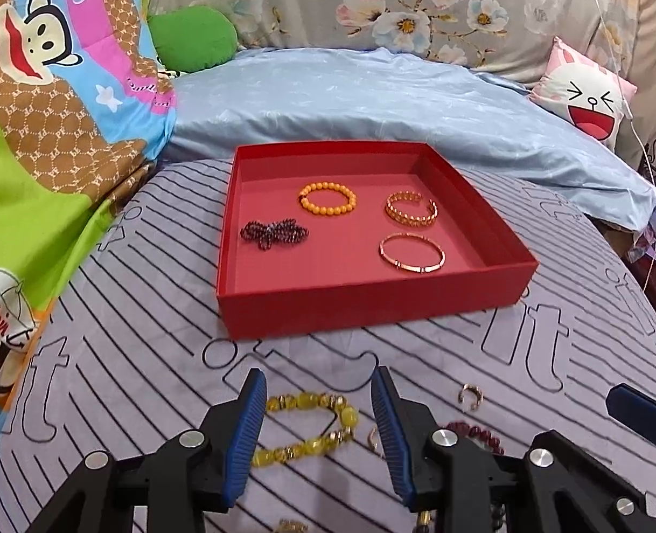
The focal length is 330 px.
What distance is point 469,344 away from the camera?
0.749 feet

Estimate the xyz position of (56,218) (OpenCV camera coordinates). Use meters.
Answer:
(-0.299, -0.060, 0.274)

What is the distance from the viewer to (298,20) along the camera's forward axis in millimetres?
959

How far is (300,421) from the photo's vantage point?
7.29 inches

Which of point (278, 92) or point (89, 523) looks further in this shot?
point (278, 92)

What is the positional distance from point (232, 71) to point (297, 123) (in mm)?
501

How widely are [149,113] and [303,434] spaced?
564 mm

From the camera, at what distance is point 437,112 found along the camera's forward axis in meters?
0.569

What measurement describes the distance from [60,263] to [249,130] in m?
0.346

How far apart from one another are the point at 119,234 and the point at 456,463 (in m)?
0.369

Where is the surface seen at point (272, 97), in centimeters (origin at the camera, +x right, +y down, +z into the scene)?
(-10.3, -32.4, 56.8)

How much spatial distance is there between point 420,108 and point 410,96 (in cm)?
9.0

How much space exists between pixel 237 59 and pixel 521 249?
108.1 cm

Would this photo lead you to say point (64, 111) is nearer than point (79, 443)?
No

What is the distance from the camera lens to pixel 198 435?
0.073 metres

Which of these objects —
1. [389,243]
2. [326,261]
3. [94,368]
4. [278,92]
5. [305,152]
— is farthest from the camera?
[278,92]

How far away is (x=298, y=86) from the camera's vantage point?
64.0cm

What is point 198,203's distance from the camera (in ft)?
1.168

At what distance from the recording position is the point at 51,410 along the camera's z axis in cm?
16.1

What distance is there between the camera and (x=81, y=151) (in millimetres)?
350

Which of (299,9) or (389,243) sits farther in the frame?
(299,9)

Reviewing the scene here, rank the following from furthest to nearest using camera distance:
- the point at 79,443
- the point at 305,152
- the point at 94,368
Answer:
the point at 305,152 > the point at 94,368 > the point at 79,443

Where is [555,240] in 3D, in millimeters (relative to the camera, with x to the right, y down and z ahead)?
(280, -37, 338)
